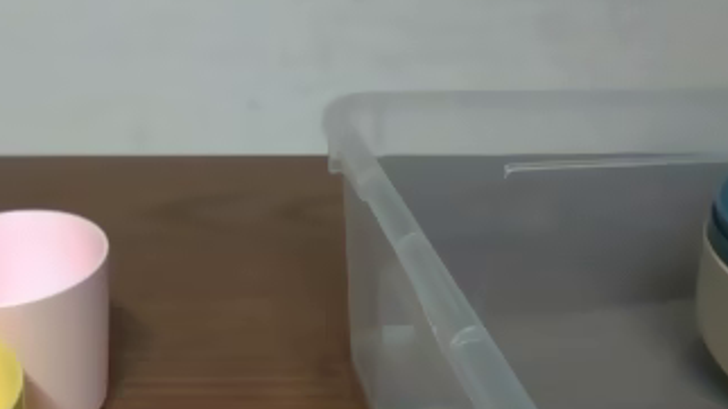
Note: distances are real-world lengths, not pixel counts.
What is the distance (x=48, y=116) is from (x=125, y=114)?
0.058 metres

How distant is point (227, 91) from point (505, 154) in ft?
0.934

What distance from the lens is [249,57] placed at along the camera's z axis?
1.876 feet

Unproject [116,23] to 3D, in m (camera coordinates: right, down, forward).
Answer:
(-0.181, -0.131, 0.553)

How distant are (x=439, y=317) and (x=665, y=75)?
48.9cm

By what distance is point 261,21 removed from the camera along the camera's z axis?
0.561 m

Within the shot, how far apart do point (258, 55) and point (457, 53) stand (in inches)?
6.07

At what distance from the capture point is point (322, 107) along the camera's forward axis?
0.596 metres

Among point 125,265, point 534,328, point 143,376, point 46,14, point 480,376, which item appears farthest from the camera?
point 46,14

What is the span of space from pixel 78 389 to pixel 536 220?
0.783 ft

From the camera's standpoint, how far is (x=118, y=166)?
584mm

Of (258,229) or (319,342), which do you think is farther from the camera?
(258,229)

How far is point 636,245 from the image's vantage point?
0.406 metres

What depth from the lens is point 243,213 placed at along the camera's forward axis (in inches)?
20.65

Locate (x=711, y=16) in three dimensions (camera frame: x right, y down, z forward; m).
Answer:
(0.278, -0.149, 0.591)

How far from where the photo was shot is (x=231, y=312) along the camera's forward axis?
41.8 centimetres

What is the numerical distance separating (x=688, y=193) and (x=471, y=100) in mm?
138

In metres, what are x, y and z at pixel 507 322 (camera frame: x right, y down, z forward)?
(0.082, 0.067, 0.412)

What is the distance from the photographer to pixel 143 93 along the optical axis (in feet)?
1.896

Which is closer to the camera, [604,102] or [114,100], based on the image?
[604,102]

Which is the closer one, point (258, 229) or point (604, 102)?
point (604, 102)

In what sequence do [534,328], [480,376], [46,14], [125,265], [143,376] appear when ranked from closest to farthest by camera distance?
[480,376], [143,376], [534,328], [125,265], [46,14]

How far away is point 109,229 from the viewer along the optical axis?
19.55 inches
